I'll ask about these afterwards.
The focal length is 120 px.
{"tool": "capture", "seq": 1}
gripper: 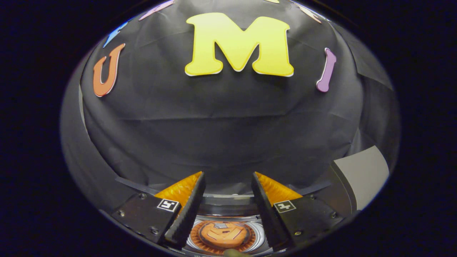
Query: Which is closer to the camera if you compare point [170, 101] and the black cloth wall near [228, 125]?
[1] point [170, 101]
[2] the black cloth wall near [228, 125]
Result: 1
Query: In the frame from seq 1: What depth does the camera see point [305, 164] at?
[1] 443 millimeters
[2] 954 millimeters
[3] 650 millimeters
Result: 3
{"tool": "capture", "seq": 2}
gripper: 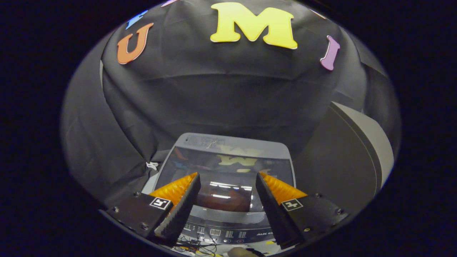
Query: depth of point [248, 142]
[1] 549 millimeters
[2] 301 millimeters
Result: 2
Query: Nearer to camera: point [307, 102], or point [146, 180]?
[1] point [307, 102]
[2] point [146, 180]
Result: 1
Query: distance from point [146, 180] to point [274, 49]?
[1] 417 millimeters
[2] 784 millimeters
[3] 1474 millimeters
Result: 3
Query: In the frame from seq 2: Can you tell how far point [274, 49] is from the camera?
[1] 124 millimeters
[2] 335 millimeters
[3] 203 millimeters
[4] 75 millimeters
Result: 2
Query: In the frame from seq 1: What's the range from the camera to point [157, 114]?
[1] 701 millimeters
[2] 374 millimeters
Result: 2
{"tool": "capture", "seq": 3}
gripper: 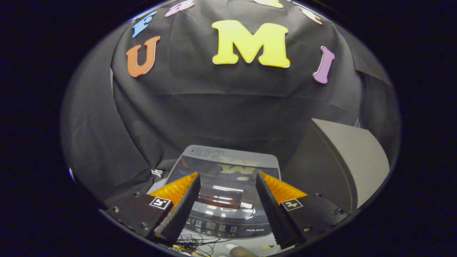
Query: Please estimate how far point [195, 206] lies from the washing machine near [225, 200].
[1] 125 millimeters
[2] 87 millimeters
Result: 2
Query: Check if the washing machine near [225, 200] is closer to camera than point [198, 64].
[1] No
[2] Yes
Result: 2
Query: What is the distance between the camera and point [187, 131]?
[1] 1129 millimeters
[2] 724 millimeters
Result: 2
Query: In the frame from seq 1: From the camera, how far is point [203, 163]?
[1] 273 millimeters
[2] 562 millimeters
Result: 2
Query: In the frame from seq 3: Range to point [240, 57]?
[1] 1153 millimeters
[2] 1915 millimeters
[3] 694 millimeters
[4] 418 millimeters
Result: 4
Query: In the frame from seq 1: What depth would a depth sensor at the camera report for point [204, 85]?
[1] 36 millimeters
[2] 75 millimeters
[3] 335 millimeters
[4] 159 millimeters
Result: 3
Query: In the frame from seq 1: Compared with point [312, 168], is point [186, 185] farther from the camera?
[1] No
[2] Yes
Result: 1
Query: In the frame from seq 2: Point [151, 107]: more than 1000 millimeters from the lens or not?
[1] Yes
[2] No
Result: 2
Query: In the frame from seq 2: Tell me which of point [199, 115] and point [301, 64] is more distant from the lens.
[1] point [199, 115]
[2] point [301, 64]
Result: 1
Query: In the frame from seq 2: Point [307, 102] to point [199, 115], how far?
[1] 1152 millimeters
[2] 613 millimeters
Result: 2
